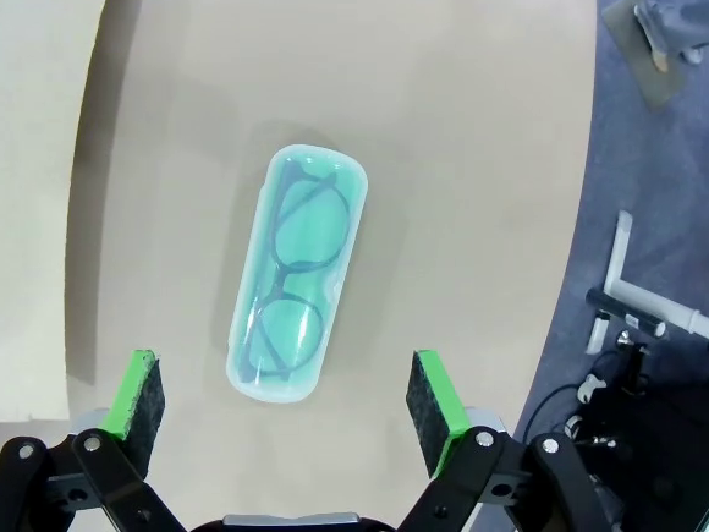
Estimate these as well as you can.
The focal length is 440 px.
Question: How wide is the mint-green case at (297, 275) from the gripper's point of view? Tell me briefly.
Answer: For the mint-green case at (297, 275), the width is 0.062 m.

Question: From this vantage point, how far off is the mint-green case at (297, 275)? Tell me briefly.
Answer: In this image, the depth of the mint-green case at (297, 275) is roughly 0.263 m.

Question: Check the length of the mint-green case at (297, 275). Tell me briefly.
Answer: Lengthwise, the mint-green case at (297, 275) comes in at around 0.162 m.

